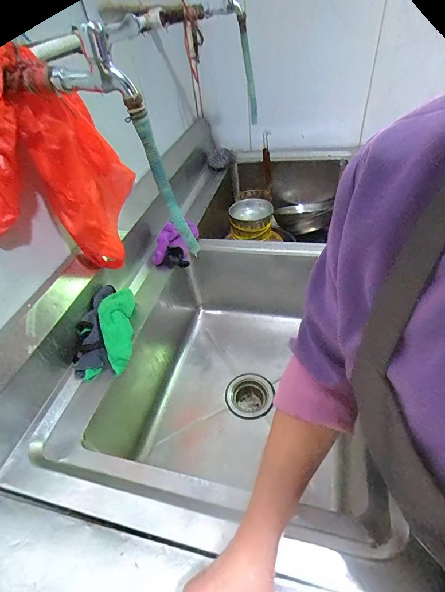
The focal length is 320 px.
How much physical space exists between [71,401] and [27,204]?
1.076 ft

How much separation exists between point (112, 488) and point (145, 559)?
9.7 centimetres

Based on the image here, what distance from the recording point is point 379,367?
234mm

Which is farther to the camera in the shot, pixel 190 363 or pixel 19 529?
pixel 190 363

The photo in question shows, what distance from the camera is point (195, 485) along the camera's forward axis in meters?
0.420

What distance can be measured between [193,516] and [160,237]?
58.0 centimetres

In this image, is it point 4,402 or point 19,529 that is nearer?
point 19,529

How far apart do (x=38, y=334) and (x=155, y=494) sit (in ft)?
0.978

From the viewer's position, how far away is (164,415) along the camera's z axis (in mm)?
732

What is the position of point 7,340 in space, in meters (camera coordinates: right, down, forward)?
(-0.317, 0.066, 0.472)

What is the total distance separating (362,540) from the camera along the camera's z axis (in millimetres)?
361

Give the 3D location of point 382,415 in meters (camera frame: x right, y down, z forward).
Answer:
(0.118, 0.088, 0.235)

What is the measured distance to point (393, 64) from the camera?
988mm

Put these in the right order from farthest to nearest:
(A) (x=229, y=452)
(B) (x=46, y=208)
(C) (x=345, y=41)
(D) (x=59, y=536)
(C) (x=345, y=41) > (A) (x=229, y=452) > (B) (x=46, y=208) > (D) (x=59, y=536)

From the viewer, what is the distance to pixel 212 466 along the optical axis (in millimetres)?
656

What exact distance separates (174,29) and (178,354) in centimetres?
88.0

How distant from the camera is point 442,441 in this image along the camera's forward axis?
190 mm

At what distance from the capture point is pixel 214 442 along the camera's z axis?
0.698 m

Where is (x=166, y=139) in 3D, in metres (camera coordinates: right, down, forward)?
(-0.165, -0.460, 0.941)

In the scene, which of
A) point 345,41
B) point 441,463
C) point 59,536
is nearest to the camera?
point 441,463

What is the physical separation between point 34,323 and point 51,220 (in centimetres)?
18.1

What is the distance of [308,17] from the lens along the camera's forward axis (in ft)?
2.897
